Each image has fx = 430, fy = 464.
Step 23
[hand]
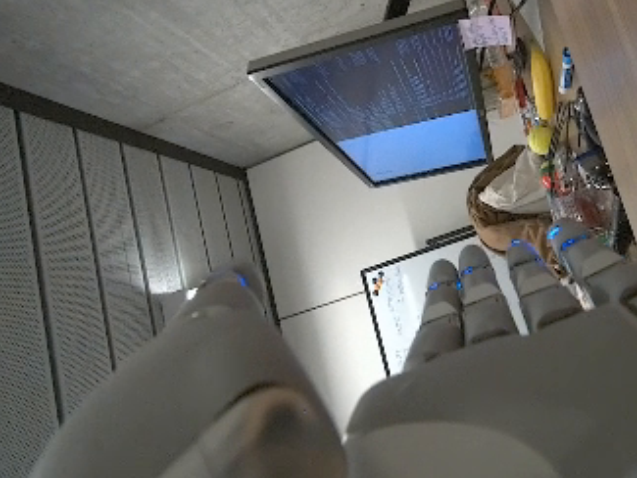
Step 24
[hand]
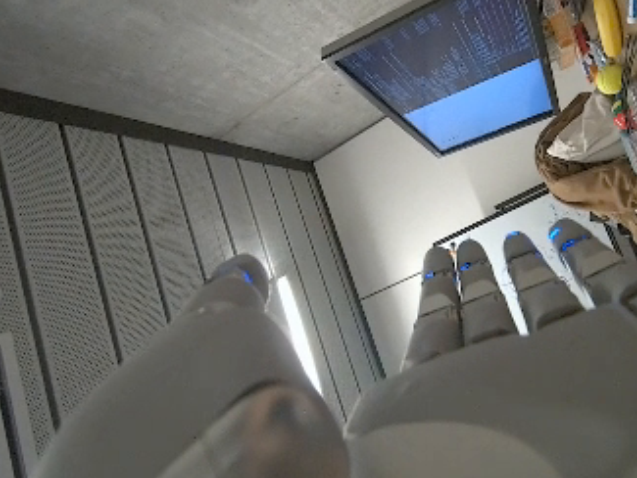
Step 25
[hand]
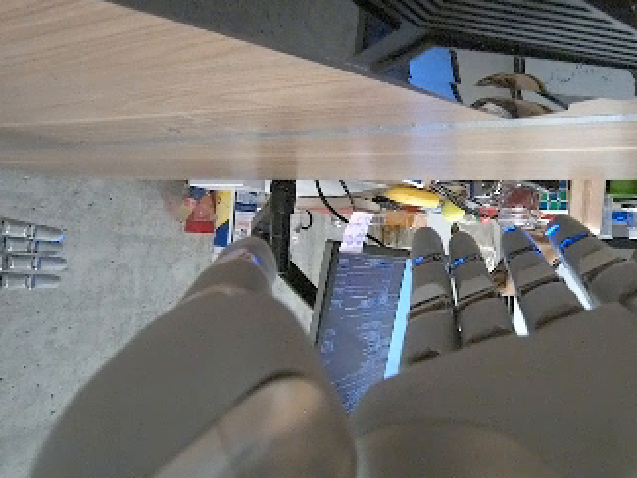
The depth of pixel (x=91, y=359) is 1.20 m.
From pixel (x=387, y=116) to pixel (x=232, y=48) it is 0.14 m.
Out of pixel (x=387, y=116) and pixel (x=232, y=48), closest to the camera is pixel (x=232, y=48).
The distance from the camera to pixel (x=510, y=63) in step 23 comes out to 1.39 m.
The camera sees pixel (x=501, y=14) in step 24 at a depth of 0.71 m.
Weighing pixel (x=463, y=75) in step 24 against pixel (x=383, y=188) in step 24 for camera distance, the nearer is pixel (x=463, y=75) in step 24.
